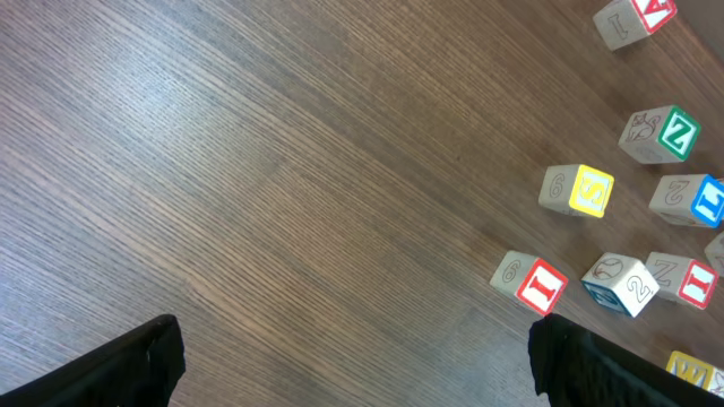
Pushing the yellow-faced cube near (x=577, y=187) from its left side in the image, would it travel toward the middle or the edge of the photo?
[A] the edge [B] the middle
A
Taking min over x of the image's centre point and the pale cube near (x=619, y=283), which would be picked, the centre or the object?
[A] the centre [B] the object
A
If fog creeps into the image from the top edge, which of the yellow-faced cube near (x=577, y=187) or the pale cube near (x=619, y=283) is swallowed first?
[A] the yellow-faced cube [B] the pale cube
A
